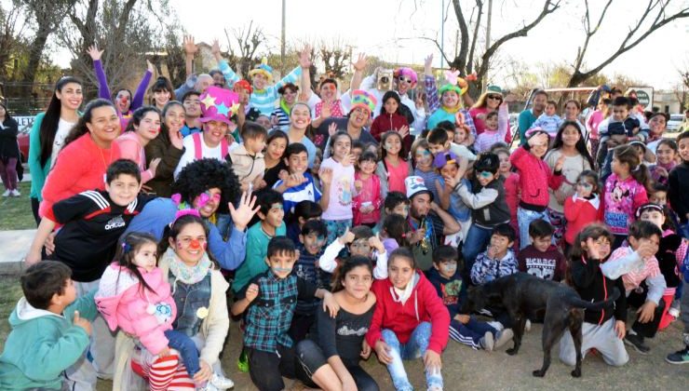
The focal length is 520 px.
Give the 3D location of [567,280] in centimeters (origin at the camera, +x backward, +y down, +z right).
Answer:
(-410, 67, 174)

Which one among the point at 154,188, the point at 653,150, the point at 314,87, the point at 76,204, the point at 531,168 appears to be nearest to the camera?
the point at 76,204

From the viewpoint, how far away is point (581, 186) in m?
4.91

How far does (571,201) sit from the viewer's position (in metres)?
4.99

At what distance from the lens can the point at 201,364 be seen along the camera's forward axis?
3.19 meters

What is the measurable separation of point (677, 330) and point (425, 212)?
239 centimetres

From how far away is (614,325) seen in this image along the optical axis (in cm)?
398

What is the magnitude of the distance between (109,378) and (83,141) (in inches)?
65.2

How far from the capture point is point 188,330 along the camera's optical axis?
3.35 metres

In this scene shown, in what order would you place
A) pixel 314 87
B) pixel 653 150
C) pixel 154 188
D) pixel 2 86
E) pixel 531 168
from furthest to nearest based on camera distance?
pixel 2 86
pixel 314 87
pixel 653 150
pixel 531 168
pixel 154 188

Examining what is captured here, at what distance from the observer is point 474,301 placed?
4.47 metres

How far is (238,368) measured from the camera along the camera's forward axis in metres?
3.86

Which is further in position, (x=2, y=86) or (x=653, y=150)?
(x=2, y=86)

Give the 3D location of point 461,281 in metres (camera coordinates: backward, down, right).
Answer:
(-4.60, 0.76, 1.03)

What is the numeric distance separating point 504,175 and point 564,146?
0.74m

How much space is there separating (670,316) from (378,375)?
106 inches

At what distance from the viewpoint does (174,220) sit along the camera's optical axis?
358 centimetres

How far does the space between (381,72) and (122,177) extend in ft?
14.6

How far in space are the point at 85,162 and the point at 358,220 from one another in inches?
99.3

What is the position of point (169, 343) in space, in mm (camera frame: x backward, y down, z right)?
(-3166, 897, -1054)

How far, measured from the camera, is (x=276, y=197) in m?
4.11

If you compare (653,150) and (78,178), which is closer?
(78,178)

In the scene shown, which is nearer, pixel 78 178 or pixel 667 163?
pixel 78 178
